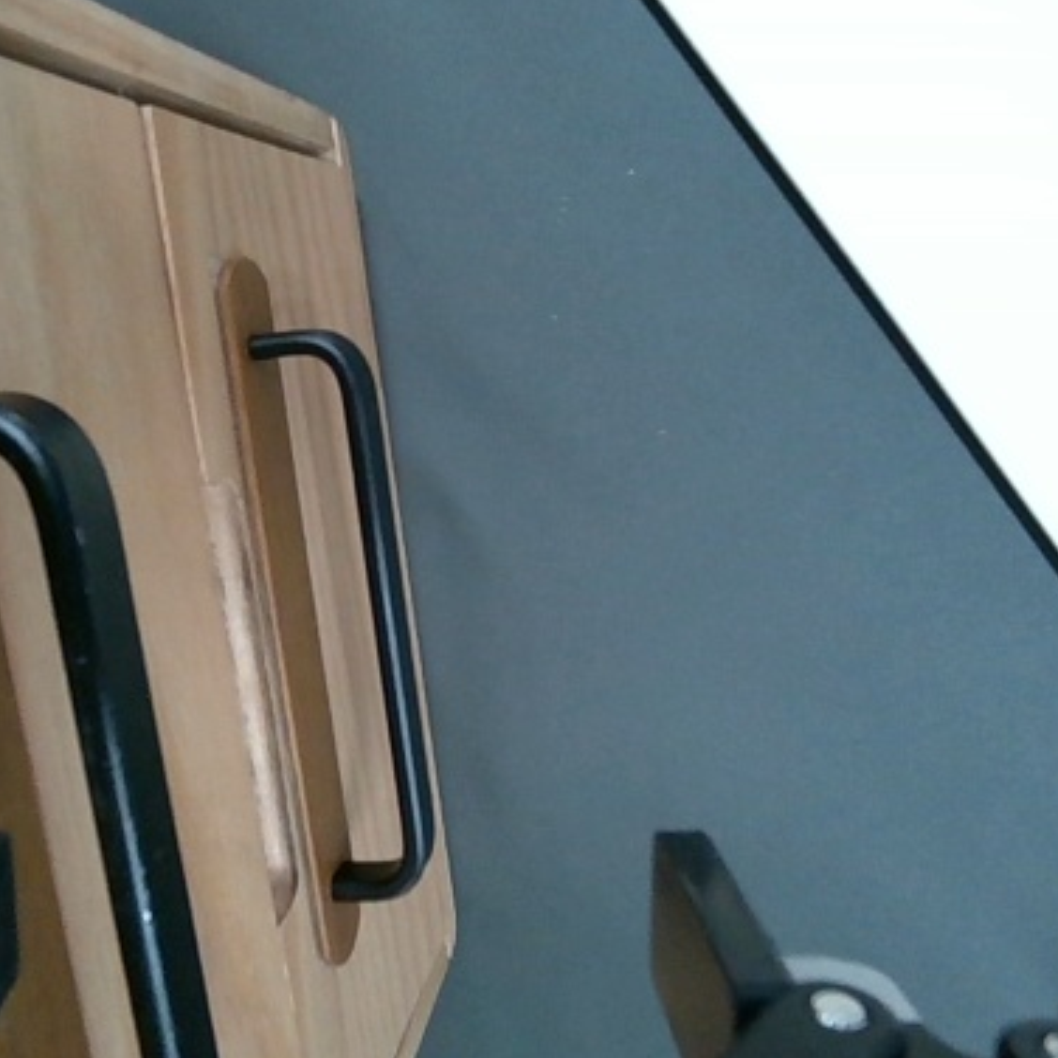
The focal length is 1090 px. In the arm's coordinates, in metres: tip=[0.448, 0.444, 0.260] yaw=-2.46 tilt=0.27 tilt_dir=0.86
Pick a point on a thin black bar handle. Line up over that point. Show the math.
Thin black bar handle: pixel (361, 879)
Where the gripper would land: (561, 491)
Offset right in the image ≈ -0.043 m
Offset up in the image ≈ -0.094 m
Image right, in the arm's axes = (cos(yaw), sin(yaw)) = (cos(-2.46), sin(-2.46)) = (-0.777, -0.630)
Image up, in the arm's axes = (-sin(yaw), cos(yaw)) = (0.630, -0.777)
Move = offset right × image right + offset up × image up = -0.043 × (-0.777, -0.630) + (-0.094) × (0.630, -0.777) = (-0.026, 0.100) m
New position = tip + move = (0.448, 0.444) + (-0.026, 0.100) = (0.422, 0.544) m
Length of the move = √((-0.026)² + 0.100²) = 0.103 m
Lined up to begin with (within 0.02 m)? 0.103 ≥ 0.02, so no
